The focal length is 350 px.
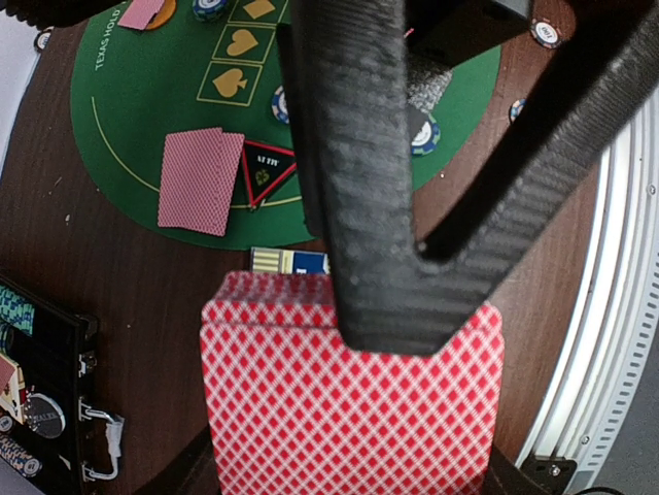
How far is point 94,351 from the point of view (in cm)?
29.6

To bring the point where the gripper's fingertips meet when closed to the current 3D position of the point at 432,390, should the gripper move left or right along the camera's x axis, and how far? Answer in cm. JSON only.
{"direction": "right", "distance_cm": 1.7}

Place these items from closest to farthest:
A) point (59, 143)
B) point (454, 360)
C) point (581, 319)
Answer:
1. point (454, 360)
2. point (581, 319)
3. point (59, 143)

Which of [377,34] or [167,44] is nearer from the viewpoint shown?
[377,34]

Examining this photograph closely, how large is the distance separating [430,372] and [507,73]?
0.32m

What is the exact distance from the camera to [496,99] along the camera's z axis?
0.892 ft

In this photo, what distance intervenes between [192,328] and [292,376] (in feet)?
0.86

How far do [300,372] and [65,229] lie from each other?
0.38 metres

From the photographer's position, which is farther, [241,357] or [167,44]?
[167,44]

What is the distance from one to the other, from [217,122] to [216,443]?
0.28 meters

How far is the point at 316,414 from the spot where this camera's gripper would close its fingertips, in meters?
0.04

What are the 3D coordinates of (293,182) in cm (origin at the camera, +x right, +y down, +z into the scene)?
(-3.7, -6.3, 28.2)

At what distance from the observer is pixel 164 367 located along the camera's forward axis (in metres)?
0.30

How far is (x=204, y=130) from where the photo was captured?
0.28m

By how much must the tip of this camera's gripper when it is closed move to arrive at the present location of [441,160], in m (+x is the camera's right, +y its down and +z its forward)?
(0.085, -0.135, 0.182)

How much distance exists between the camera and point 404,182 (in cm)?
3.5

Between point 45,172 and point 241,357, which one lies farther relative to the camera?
point 45,172

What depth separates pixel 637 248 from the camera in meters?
0.26

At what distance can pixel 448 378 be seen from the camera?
0.06 m

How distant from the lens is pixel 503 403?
279mm

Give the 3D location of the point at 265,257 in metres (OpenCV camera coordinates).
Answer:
(-0.057, -0.001, 0.268)

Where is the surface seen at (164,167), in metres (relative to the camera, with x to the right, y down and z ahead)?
(-0.162, -0.084, 0.288)

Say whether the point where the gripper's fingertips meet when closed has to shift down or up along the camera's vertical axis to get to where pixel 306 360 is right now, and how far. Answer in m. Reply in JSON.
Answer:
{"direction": "up", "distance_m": 0.033}

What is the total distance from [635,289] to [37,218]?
26.35 inches

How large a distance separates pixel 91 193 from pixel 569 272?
0.48m

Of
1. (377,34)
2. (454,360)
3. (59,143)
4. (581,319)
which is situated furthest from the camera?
(59,143)

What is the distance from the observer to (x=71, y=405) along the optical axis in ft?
0.90
